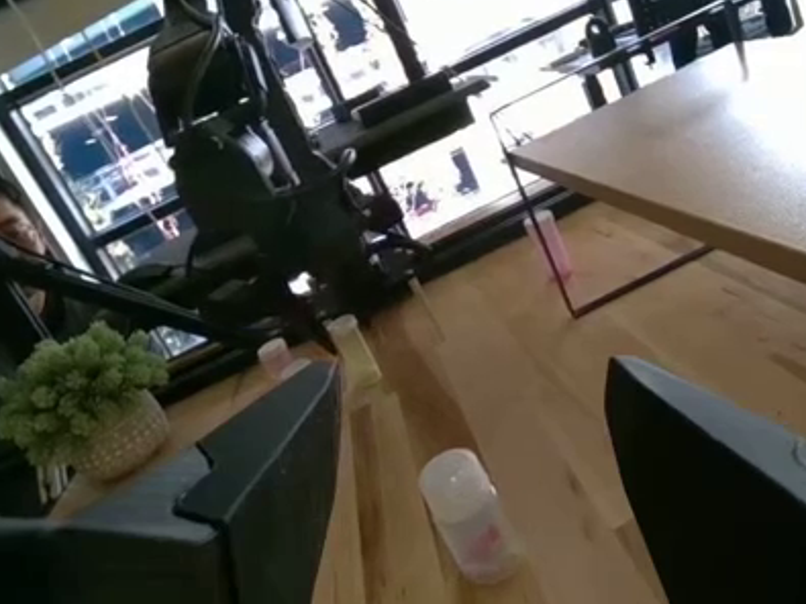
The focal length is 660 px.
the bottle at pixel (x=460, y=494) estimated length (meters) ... 0.068
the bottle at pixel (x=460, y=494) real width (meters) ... 0.031
